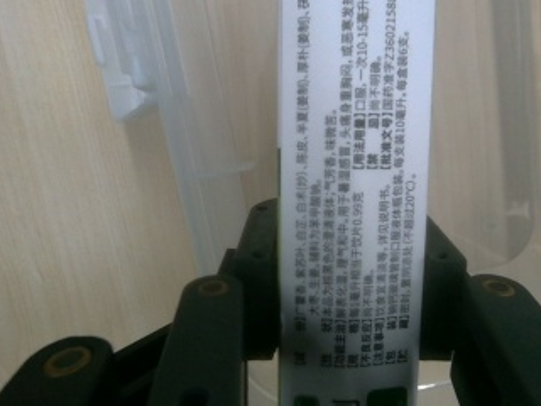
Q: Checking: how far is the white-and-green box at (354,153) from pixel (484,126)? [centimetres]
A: 18.8 centimetres
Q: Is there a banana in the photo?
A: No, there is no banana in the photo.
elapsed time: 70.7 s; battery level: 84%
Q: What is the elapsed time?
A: The elapsed time is 70.7 s.
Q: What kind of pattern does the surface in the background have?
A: It has a light wood-grain pattern.
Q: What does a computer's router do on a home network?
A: A router passes data between the devices on the home network and the internet.
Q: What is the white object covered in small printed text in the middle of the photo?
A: It is a medicine box.
